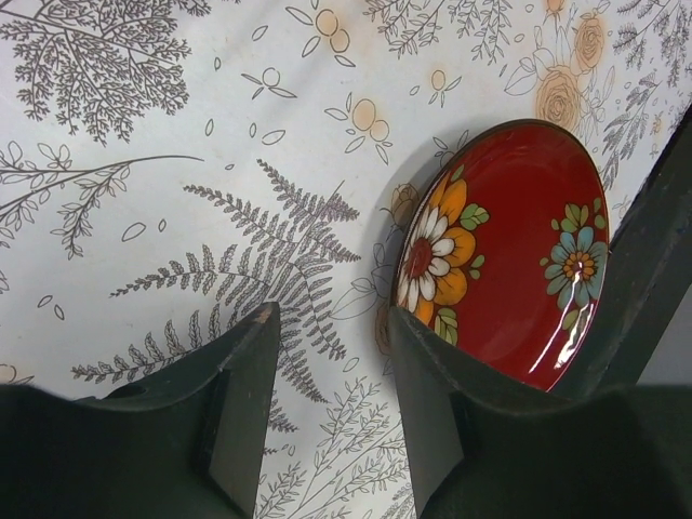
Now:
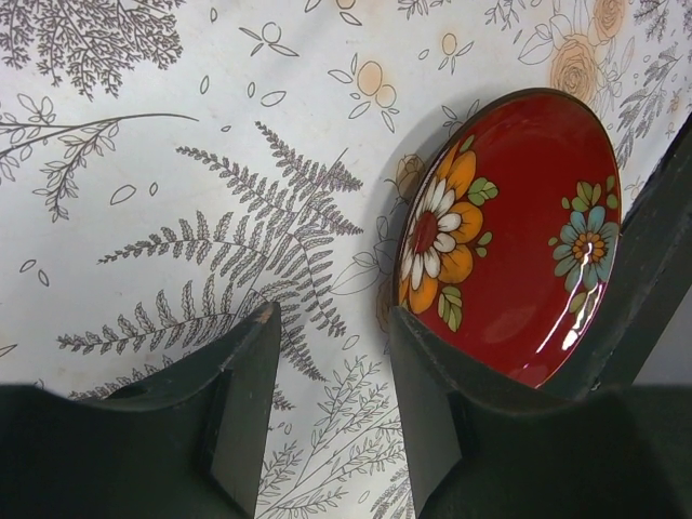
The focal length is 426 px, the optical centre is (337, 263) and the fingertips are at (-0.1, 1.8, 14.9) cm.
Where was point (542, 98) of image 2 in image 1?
[527, 129]
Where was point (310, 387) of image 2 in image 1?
[313, 409]
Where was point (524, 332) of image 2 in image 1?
[519, 350]
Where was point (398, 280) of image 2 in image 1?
[395, 303]
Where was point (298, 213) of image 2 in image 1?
[299, 243]
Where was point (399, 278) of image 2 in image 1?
[395, 301]
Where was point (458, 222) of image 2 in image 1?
[452, 246]
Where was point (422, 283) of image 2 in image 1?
[418, 306]
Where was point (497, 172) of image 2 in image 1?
[488, 198]
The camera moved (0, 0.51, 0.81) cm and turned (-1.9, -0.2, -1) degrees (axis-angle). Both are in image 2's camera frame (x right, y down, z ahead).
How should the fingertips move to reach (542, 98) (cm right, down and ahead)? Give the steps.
Match in image 1: (527, 129)
Lens distortion: small
With the camera's turn undone = (527, 129) rotated by (1.9, 0.2, 1) degrees = (533, 116)
Disparity in y = 116 - 98 = 18 px
Pixels from centre = 116 - 263 = -147 px
Depth = (focal length * move down - pixels from centre * move ahead) / disparity = (426 * 0.51 - (-147) * 0.81) / 18 = (217.26 - (-119.07)) / 18 = 336.33 / 18 = 18.7 cm
Right of the camera = (x - centre x) * depth / focal length = (542 - 337) * 18.7 / 426 = 9.0 cm
Down from the camera = (y - centre y) * depth / focal length = (98 - 263) * 18.7 / 426 = -7.2 cm
Offset = (right, down, depth) - fingertips = (9.0, -7.2, 18.7) - (-0.1, 1.8, 14.9) = (9.1, -9.0, 3.8) cm
Between the fingers? no
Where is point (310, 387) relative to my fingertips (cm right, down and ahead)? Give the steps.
Match in image 1: (313, 409)
Lens distortion: small
With the camera's turn undone = (313, 409) rotated by (1.9, 0.2, 1) degrees = (312, 393)
Disparity in y = 393 - 387 = 6 px, too small to triangulate
Depth ≈ 18.5 cm
Right of the camera = (x - centre x) * depth / focal length = (310 - 337) * 18.5 / 426 = -1.2 cm
Down from the camera = (y - centre y) * depth / focal length = (387 - 263) * 18.5 / 426 = 5.4 cm
Offset = (right, down, depth) - fingertips = (-1.2, 5.4, 18.5) - (-0.1, 1.8, 14.9) = (-1.1, 3.6, 3.6) cm
Between the fingers? no
